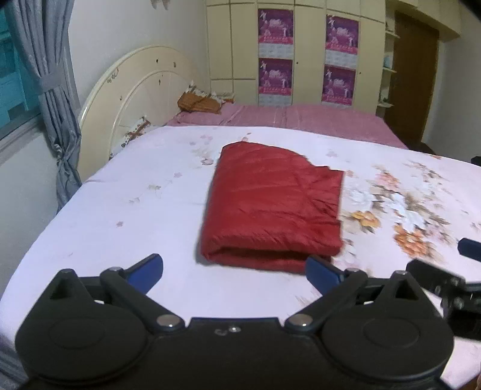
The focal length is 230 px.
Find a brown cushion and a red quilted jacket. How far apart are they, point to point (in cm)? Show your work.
Brown cushion: pixel (200, 103), depth ≈ 173.9 cm
Red quilted jacket: pixel (275, 204), depth ≈ 35.6 cm
Gap across the image ≈ 91.4 cm
Depth gap = 173.9 - 35.6 = 138.3 cm
Total distance = √(gap across the image² + depth gap²) = √(91.4² + 138.3²) = 165.8 cm
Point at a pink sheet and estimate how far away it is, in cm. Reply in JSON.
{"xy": [301, 120], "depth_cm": 160.4}
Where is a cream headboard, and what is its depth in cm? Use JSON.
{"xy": [129, 99], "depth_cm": 107.6}
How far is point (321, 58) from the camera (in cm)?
195.1
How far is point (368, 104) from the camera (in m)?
2.14
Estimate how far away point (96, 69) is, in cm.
82.7
